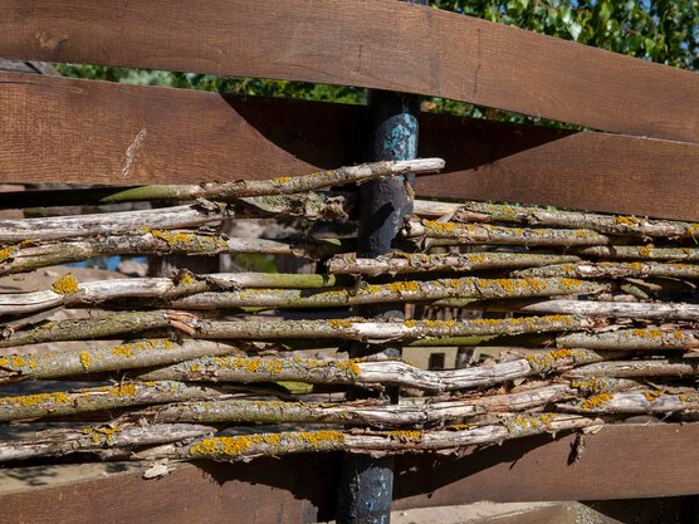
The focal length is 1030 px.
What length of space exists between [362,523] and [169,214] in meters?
1.04

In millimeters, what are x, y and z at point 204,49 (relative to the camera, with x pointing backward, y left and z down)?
(-2602, 368, -539)

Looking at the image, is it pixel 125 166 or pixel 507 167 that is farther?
pixel 507 167

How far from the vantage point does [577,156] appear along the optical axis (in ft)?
10.8

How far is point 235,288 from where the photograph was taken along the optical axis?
276 cm

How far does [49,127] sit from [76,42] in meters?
0.22

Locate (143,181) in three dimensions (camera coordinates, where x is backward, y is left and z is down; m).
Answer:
(-2.61, 0.52, -0.20)

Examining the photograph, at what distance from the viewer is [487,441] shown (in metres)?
3.05

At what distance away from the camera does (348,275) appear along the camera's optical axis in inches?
114

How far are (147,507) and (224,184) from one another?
862 mm

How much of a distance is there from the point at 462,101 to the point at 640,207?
90 cm

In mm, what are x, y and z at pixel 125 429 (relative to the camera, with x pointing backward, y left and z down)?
(-2599, 569, 424)

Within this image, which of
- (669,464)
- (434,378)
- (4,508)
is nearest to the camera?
(4,508)

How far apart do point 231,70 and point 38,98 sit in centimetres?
48

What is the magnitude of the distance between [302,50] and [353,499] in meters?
1.26

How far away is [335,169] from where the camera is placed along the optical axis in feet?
9.46

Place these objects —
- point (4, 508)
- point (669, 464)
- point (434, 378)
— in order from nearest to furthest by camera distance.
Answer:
point (4, 508) → point (434, 378) → point (669, 464)

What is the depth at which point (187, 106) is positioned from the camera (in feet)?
8.67

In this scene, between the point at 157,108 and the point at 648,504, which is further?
the point at 648,504

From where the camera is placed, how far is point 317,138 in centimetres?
286

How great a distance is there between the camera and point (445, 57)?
9.25ft

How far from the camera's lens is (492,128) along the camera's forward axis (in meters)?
3.15

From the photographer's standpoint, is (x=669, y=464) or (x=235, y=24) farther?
(x=669, y=464)
